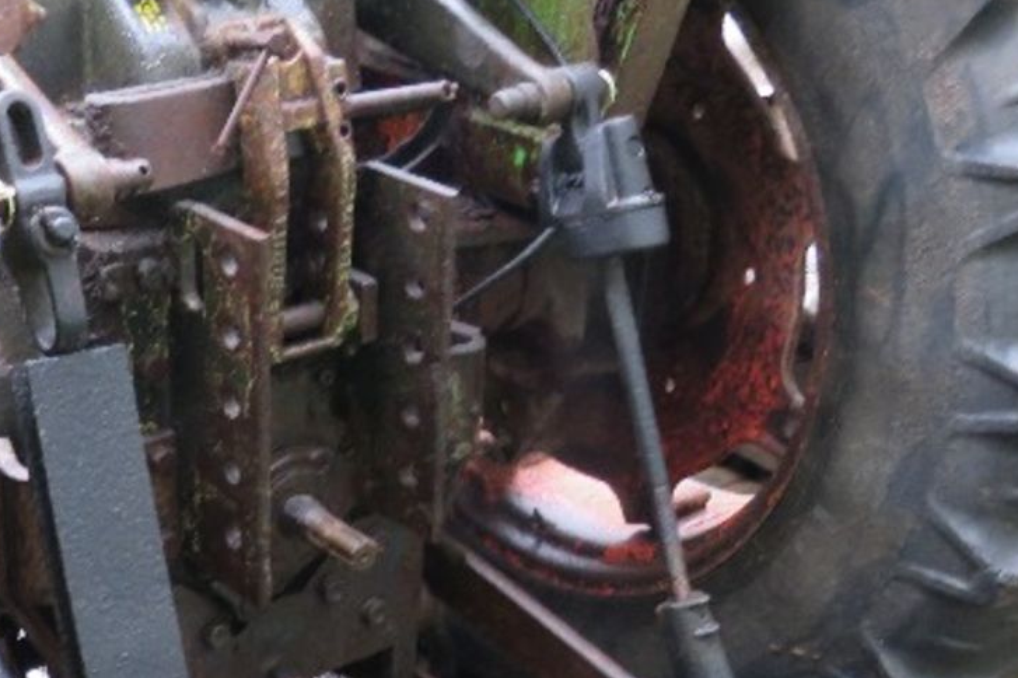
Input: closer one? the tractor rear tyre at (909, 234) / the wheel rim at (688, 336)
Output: tractor rear tyre
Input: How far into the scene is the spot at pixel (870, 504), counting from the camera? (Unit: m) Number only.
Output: 2.38
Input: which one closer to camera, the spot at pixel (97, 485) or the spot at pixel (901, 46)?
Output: spot at pixel (97, 485)
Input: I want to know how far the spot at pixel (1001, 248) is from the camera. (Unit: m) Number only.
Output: 2.23
